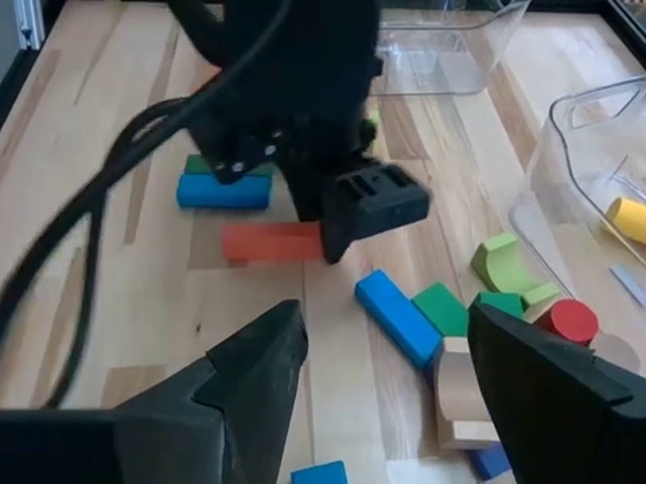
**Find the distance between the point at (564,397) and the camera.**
6.6 cm

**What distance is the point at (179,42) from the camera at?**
51.9 cm

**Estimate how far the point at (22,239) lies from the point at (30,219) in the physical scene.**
2.0 cm

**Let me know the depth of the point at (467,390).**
26.3 cm

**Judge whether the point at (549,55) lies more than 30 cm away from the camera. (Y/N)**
Y

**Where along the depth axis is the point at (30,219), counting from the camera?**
36.5 cm

